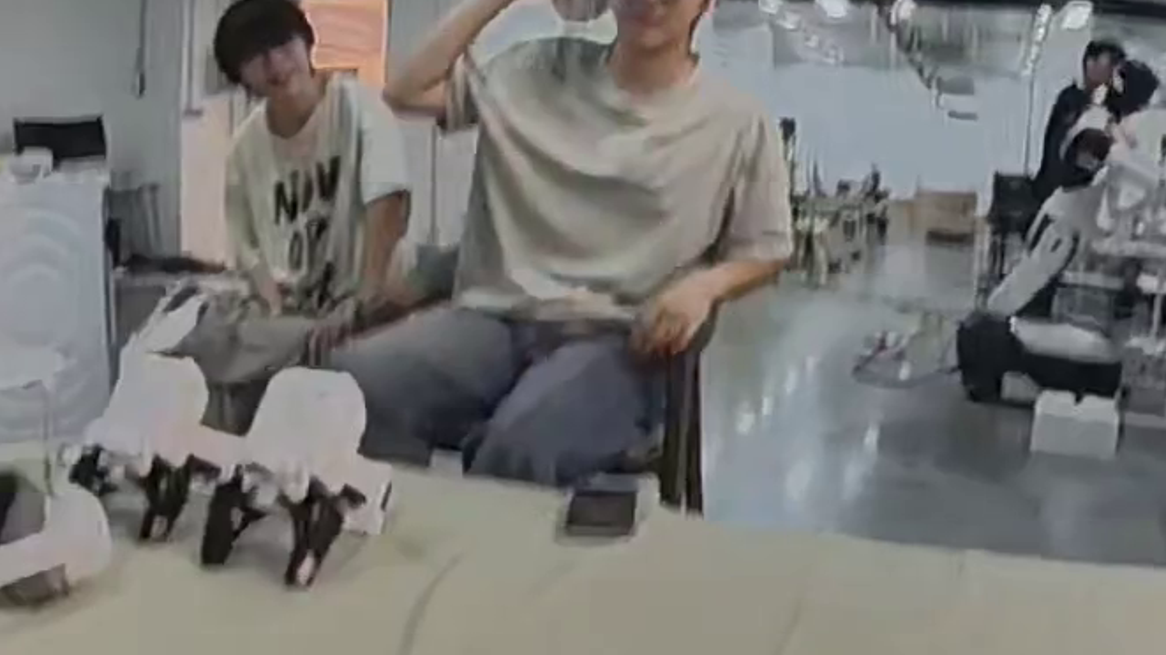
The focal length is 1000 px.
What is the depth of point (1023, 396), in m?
3.88
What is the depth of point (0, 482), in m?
0.84
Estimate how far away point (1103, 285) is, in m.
4.14
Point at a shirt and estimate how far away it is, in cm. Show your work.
Location: (607, 196)
Edges: (471, 188), (783, 159)
Size in pixels = sqrt((783 - 471)**2 + (188 - 159)**2) = 313 px
Physical size ~ 51.9 cm
Depth = focal length * physical size / size in pixels = 1000 * 51.9 / 313 = 165.8 cm
